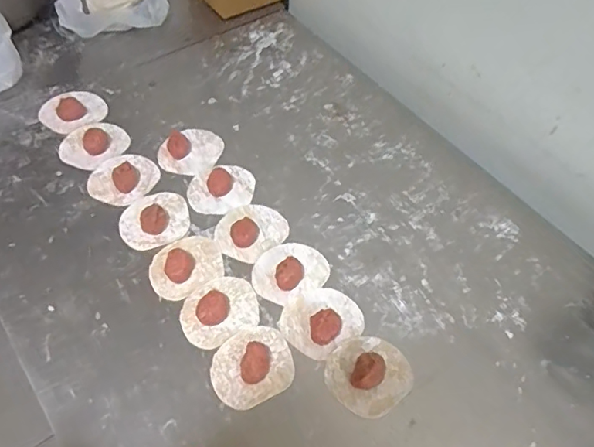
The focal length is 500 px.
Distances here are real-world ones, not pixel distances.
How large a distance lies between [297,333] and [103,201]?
303mm

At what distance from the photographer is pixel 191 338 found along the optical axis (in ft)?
1.75

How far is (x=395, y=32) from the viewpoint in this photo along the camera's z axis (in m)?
0.74

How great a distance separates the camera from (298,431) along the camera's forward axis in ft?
1.59

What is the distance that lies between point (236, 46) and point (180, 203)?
1.035ft

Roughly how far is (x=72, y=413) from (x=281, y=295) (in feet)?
0.79

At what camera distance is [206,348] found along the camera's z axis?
52.9cm

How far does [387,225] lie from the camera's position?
631mm

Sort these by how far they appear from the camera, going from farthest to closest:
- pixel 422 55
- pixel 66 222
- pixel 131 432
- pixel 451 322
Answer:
pixel 422 55, pixel 66 222, pixel 451 322, pixel 131 432

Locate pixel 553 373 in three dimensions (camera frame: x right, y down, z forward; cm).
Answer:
(27.5, 16.0, 53.0)

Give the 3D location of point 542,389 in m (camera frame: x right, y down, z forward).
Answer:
(0.258, 0.174, 0.520)

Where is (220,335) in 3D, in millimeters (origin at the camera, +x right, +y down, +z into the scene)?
(-83, 121, 538)

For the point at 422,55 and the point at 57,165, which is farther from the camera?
the point at 422,55

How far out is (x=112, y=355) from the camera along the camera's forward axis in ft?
1.71

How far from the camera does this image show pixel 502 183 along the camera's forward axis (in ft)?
2.22

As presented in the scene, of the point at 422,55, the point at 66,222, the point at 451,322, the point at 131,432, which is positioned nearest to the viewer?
the point at 131,432

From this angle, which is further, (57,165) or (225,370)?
(57,165)

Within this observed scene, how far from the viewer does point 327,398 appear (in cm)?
50.3

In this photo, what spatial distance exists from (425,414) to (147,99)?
572mm

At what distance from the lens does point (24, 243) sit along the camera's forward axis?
0.59 m

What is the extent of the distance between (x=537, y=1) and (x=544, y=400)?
479 mm

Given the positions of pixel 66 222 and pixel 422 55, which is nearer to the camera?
pixel 66 222

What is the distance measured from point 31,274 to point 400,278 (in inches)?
16.90
